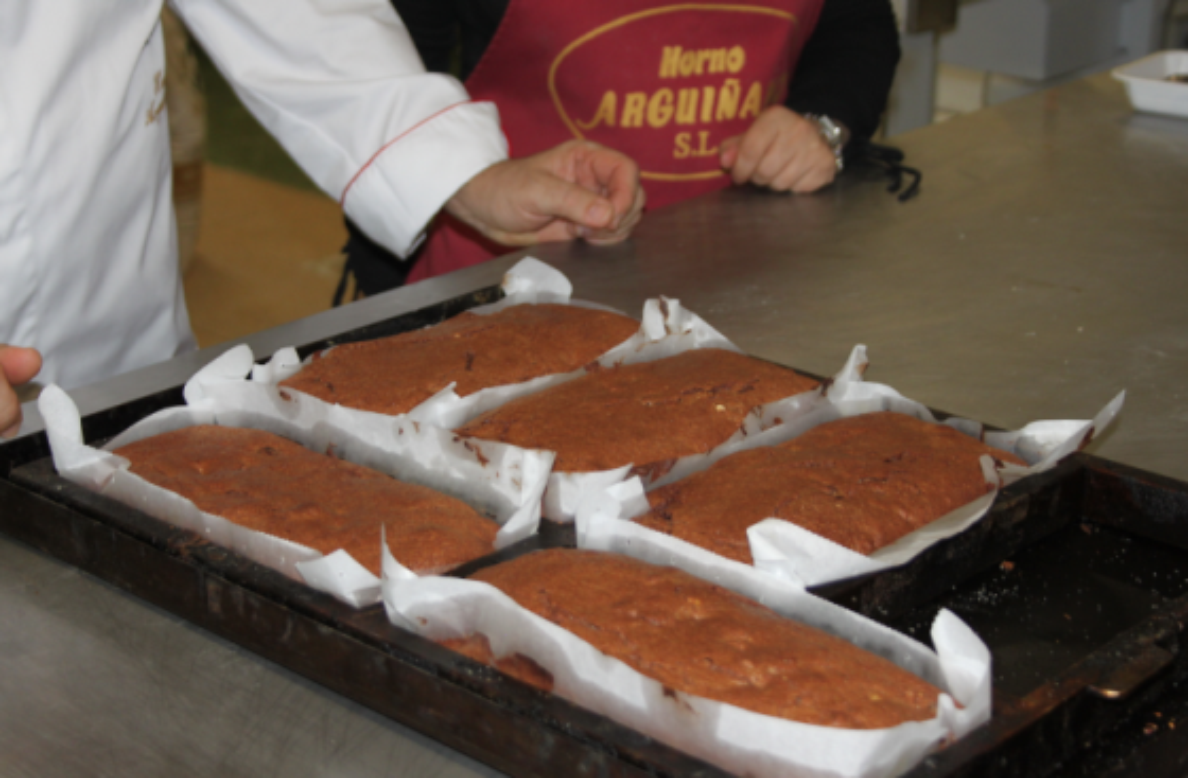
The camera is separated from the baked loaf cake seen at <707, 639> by 79.9 cm.
